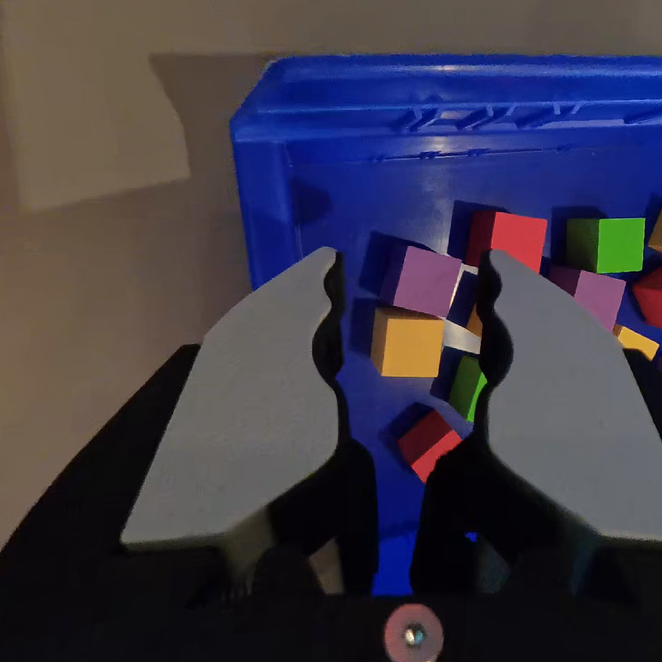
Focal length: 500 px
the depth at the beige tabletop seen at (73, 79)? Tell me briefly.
The beige tabletop seen at (73, 79) is at a depth of 7.8 in.
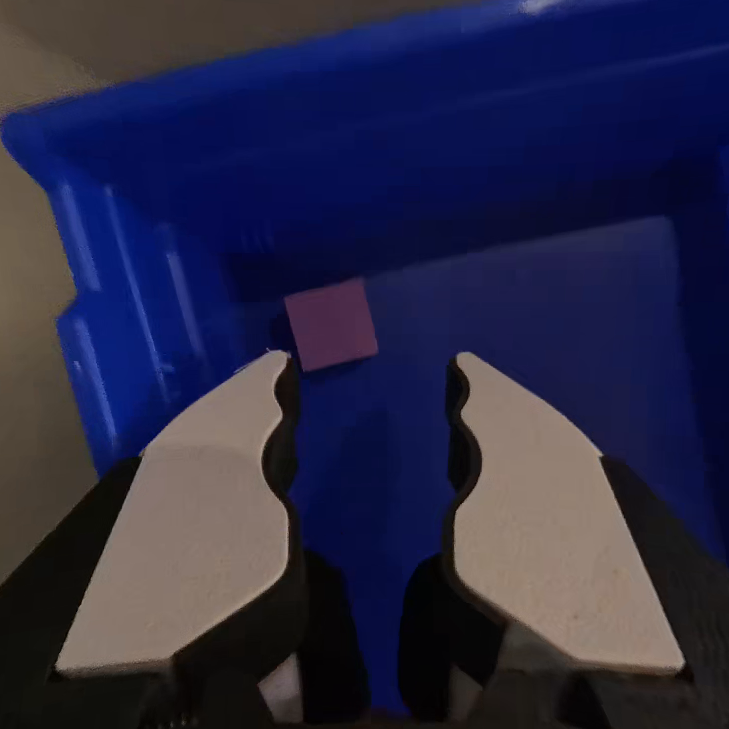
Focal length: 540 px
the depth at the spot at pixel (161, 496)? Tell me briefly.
The spot at pixel (161, 496) is at a depth of 3.3 in.
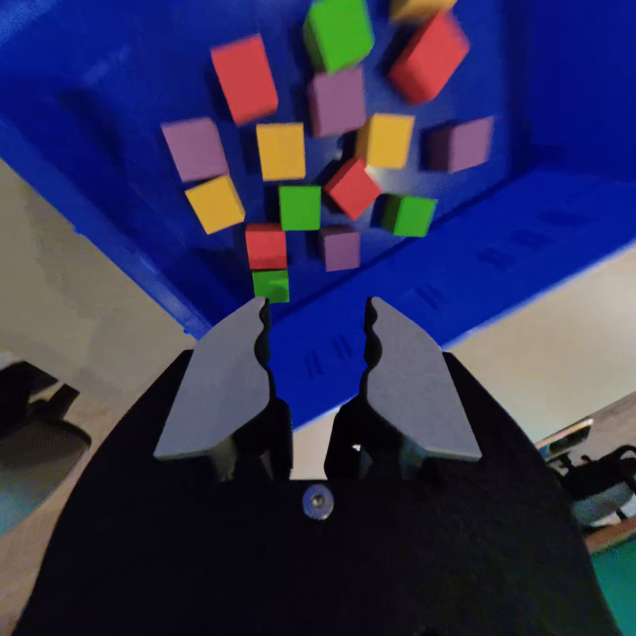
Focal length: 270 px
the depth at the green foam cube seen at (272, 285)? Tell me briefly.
The green foam cube seen at (272, 285) is at a depth of 7.6 in.
